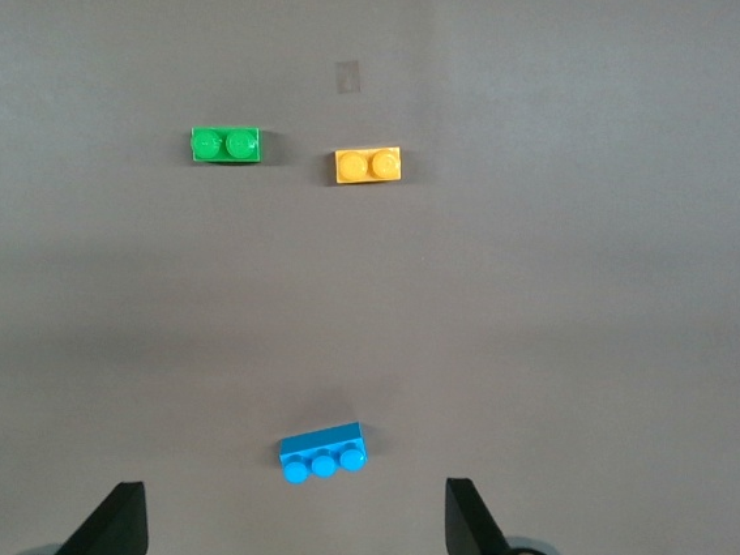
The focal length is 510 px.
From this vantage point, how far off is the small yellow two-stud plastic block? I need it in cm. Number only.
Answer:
48.1
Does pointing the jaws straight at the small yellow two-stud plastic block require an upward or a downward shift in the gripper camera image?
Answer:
up
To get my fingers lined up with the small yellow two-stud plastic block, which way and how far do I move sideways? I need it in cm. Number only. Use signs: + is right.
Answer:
+3.5
